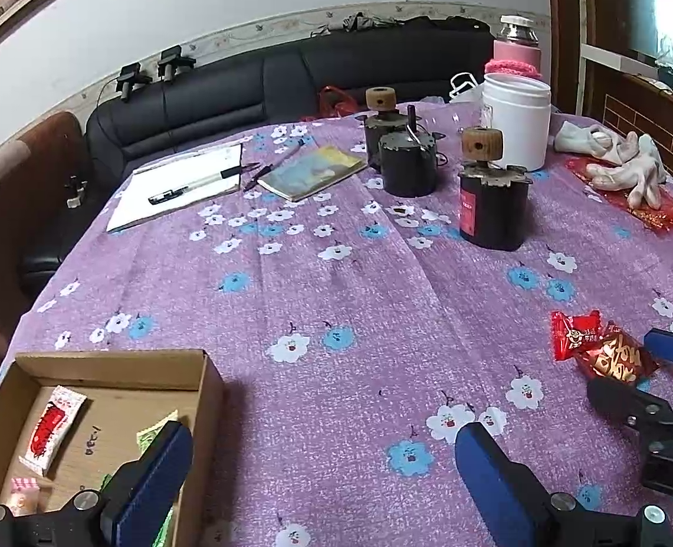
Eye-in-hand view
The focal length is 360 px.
Is the surface at (310, 533) further away from the camera than the red-and-white sachet @ (52, 427)? Answer yes or no.
=> no
How far does the camera sit from the cardboard box @ (206, 389)?
=> 18 centimeters
Find the depth of the surface at (74, 182).
=> 121 centimeters
Estimate depth: the surface at (227, 251).
=> 33 centimeters
Please report the distance between the lens and the surface at (511, 396).
=> 18 centimeters
